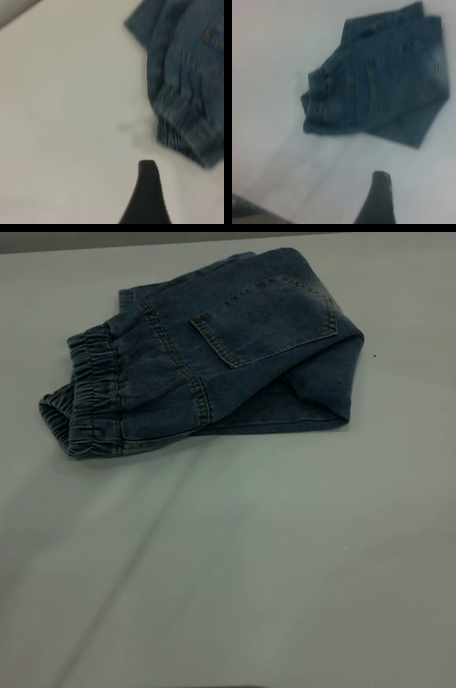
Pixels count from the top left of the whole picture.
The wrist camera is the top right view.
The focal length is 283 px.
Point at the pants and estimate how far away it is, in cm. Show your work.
Position in the image: (384, 80)
Endpoints: (324, 62), (448, 78)
Apparent size = √((448 − 324)² + (78 − 62)²) = 125 px
Real size ≈ 26.9 cm
Distance from the camera = focal length × real size ÷ apparent size = 283 × 26.9 ÷ 125 = 60.9 cm
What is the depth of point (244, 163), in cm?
70.3
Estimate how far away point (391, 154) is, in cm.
56.7
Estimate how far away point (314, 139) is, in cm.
63.5
